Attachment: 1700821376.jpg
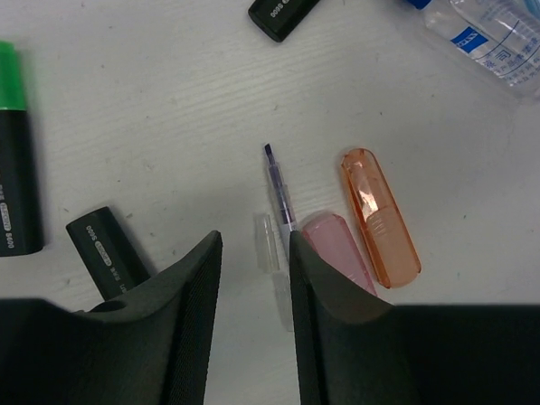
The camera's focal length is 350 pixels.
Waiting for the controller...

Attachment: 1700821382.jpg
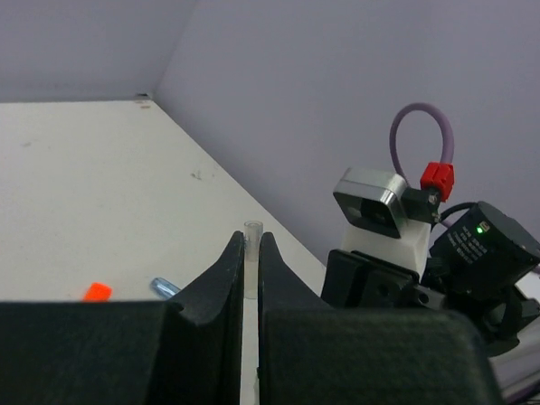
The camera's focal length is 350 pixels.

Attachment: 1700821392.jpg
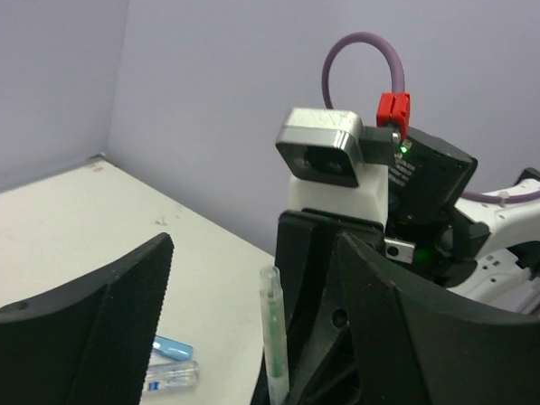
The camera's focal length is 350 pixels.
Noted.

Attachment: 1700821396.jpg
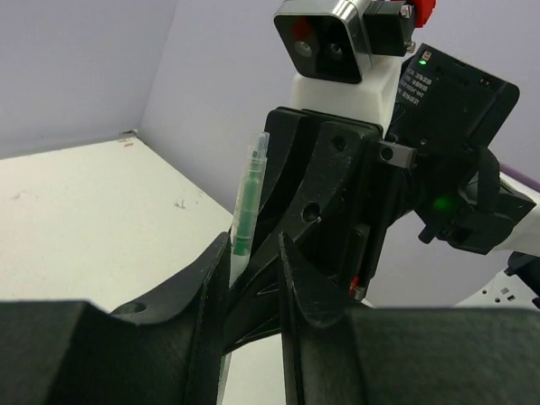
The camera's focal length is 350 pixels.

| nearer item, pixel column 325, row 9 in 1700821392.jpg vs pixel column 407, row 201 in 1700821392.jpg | pixel column 407, row 201 in 1700821392.jpg |
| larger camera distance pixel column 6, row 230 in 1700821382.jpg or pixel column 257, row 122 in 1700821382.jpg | pixel column 257, row 122 in 1700821382.jpg |
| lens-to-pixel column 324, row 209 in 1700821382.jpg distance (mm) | 786 |
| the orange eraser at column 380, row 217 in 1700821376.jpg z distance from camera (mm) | 200 |
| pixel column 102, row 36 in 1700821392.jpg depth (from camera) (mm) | 755 |
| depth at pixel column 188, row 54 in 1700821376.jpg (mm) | 188 |
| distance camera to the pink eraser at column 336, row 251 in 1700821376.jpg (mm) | 198 |
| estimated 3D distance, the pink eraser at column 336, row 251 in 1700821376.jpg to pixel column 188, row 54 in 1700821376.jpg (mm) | 134 |
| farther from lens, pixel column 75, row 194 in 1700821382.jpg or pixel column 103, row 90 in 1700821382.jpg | pixel column 103, row 90 in 1700821382.jpg |
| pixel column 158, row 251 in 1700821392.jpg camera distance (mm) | 126 |
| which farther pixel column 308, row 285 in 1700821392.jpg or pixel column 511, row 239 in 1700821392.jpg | pixel column 511, row 239 in 1700821392.jpg |
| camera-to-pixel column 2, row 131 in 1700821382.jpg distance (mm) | 538 |
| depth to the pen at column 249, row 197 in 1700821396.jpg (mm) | 151 |
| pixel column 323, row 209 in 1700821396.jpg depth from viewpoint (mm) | 154 |
